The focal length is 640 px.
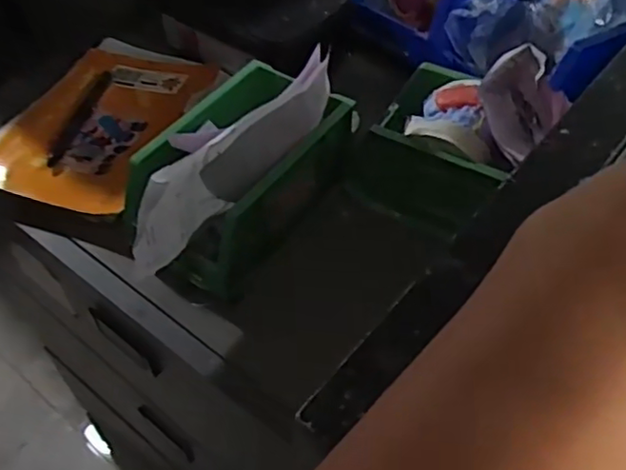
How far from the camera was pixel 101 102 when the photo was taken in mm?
596

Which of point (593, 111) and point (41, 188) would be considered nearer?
point (593, 111)

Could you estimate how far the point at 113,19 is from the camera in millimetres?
1096

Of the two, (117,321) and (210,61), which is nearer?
(117,321)

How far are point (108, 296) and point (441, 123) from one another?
0.280 metres

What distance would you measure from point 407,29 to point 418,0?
72 millimetres

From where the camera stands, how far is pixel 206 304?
0.465 meters

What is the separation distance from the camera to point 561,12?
547 millimetres

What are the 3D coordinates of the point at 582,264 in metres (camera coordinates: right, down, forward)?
(0.068, 0.007, 0.164)

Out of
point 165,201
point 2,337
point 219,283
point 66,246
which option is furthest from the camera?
point 2,337

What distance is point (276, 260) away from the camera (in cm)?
49.7

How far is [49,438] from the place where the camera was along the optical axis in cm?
93.7

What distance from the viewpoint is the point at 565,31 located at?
54.8cm

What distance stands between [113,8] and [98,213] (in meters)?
0.722

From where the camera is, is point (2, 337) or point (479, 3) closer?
point (479, 3)

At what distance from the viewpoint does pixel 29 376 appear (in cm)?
99.1

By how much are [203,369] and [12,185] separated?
24.4 cm

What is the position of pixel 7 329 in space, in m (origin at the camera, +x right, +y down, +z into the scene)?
(-0.480, 0.148, 0.990)

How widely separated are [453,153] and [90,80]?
0.359 metres

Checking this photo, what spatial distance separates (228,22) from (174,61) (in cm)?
8.6

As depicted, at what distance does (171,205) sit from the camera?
41.0cm

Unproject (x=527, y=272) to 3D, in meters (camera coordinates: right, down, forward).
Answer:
(0.058, 0.010, 0.174)

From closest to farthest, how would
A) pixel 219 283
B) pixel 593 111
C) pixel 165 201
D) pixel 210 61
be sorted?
1. pixel 593 111
2. pixel 165 201
3. pixel 219 283
4. pixel 210 61
